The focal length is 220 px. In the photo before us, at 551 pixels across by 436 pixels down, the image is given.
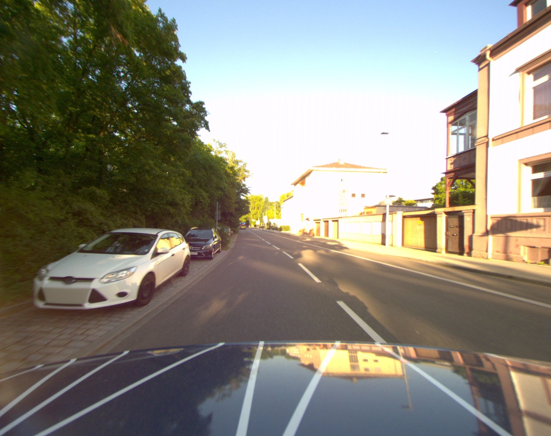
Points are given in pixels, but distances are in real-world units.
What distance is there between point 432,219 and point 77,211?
17666 mm

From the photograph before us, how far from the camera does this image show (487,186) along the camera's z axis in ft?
36.2

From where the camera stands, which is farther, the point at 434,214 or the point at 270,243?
the point at 270,243

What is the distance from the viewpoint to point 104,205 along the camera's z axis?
26.1 feet

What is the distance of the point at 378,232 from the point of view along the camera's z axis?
1920 centimetres

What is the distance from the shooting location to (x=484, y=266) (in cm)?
938

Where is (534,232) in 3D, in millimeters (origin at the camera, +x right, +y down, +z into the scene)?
(9984, 609, 9380)

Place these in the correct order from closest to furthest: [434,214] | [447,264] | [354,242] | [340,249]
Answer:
1. [447,264]
2. [434,214]
3. [340,249]
4. [354,242]

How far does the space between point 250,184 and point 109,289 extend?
4627cm

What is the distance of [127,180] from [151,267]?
4.96 meters

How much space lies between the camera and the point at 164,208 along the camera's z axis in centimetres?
948

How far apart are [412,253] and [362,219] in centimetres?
788

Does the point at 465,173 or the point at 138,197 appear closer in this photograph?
the point at 138,197

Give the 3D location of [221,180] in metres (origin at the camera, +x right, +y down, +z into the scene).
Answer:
(-5.45, -3.66, 22.21)

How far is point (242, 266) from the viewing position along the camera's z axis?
9.38 meters

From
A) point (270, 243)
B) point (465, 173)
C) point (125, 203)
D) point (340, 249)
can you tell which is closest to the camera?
point (125, 203)

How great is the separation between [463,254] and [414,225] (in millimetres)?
3958

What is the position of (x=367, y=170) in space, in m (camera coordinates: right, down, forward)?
(14.32, -7.35, 36.71)

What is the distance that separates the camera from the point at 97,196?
23.2 ft

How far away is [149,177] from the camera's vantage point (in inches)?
322

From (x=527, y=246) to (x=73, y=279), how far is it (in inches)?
571

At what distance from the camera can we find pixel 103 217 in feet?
25.8

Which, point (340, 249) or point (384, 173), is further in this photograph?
point (384, 173)
